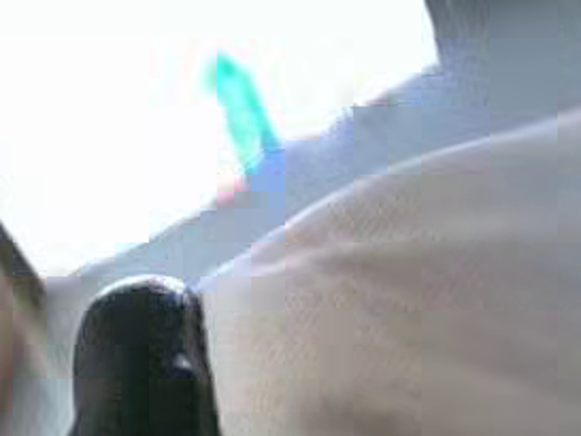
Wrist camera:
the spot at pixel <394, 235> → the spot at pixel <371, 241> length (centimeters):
0.4
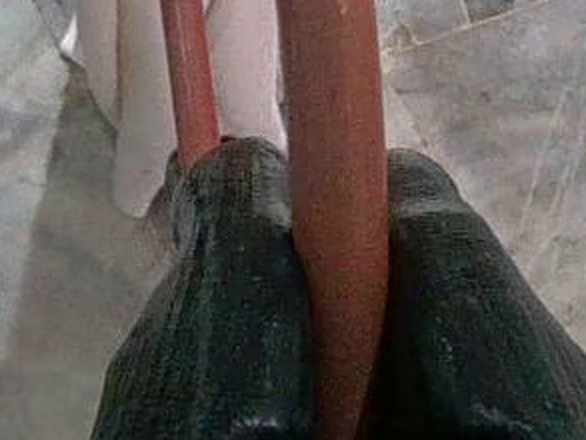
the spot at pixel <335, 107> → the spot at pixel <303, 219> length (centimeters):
0.9
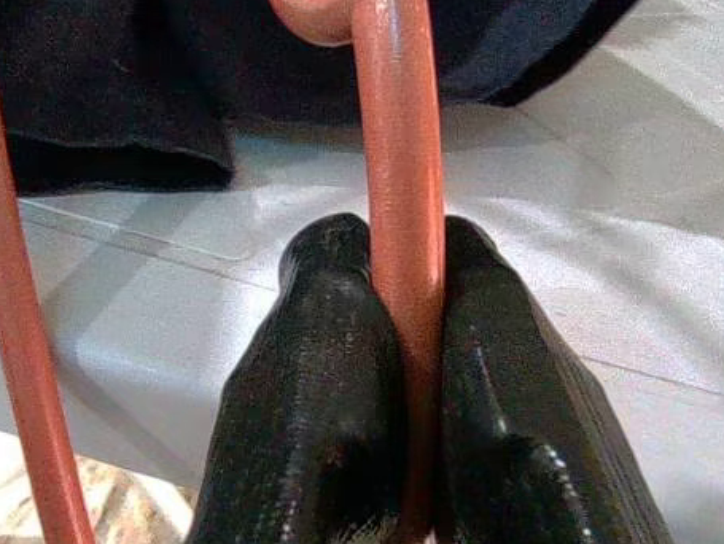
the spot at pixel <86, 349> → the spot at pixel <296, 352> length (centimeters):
6.9
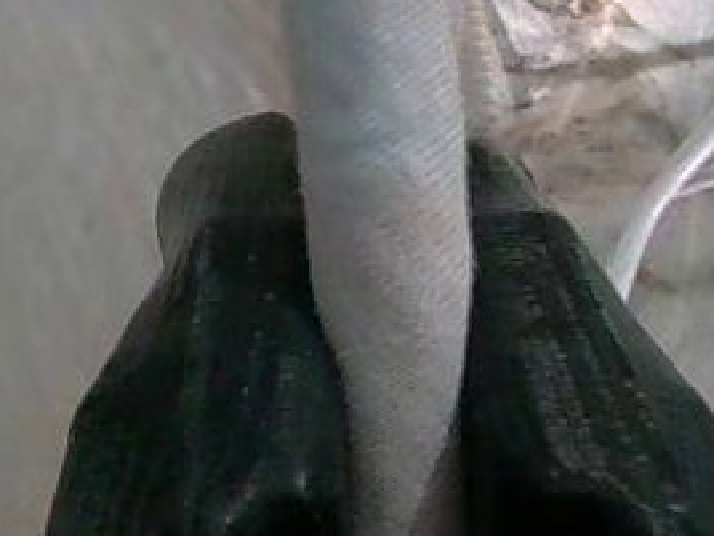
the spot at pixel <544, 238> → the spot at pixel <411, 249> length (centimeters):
1.3
